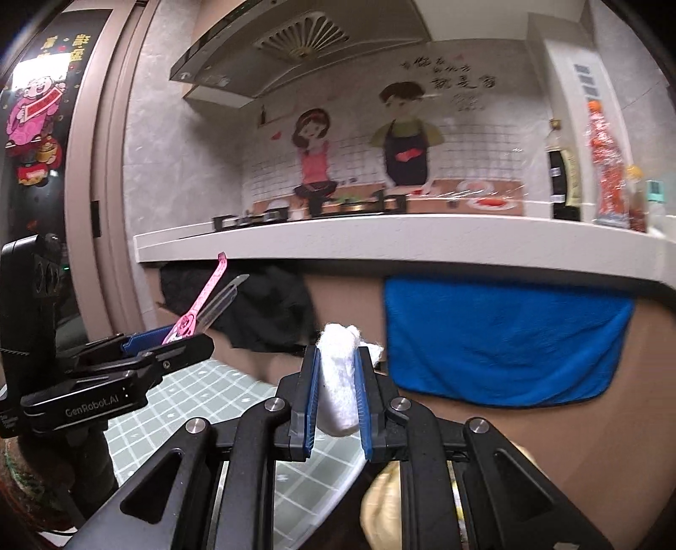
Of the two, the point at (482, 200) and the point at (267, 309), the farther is the point at (482, 200).
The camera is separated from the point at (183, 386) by 519 mm.
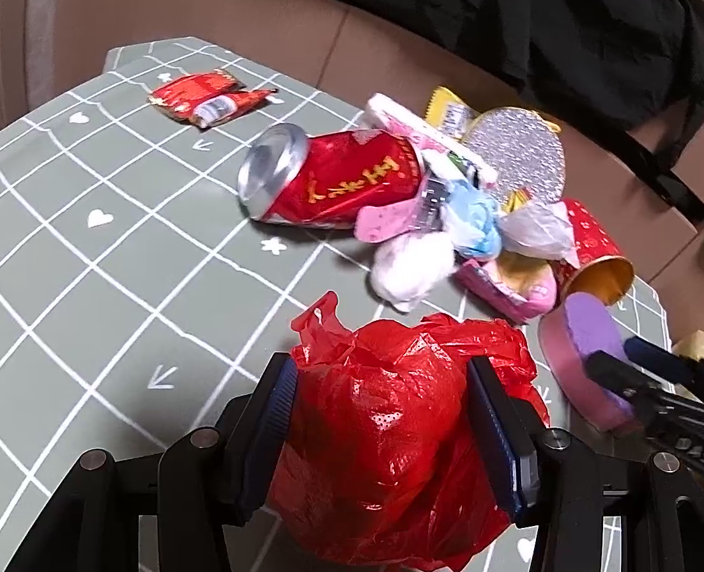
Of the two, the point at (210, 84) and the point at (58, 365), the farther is the point at (210, 84).
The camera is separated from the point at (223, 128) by 270 mm.
